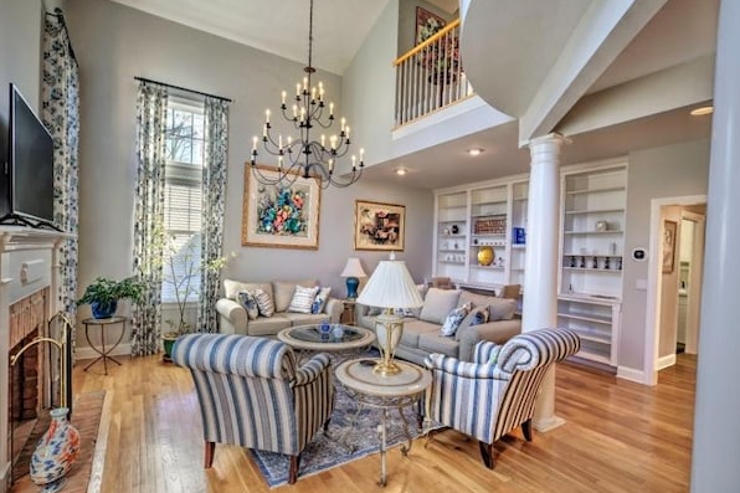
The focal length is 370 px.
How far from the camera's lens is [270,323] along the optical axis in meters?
4.63

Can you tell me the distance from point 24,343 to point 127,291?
4.63ft

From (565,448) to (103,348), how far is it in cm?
474

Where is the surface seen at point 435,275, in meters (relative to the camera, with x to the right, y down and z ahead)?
(1.30, 0.57, 7.53)

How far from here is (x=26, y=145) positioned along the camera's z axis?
2191 millimetres

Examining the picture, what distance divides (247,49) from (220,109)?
1100 mm

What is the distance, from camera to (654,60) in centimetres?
275

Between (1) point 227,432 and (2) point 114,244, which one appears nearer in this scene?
(1) point 227,432

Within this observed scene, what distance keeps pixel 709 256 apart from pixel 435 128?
3.71 meters

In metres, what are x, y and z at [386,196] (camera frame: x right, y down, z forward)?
(0.31, -0.92, 7.01)

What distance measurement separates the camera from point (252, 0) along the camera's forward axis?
16.2 feet

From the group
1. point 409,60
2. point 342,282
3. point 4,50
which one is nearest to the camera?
point 4,50

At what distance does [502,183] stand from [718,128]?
5.45m

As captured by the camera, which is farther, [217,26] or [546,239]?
[217,26]

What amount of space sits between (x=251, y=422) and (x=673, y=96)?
3758 millimetres

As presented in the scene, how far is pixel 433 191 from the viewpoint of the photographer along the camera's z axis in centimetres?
759

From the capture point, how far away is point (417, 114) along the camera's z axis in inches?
192

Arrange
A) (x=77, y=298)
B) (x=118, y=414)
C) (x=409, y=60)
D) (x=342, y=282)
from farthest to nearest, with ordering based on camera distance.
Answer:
(x=342, y=282) > (x=409, y=60) > (x=77, y=298) > (x=118, y=414)

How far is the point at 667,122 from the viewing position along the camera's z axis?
3.38m

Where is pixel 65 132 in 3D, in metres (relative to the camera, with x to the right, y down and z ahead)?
(-2.85, -1.06, 3.42)

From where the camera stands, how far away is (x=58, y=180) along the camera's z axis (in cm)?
336

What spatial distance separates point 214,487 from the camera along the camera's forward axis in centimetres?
218
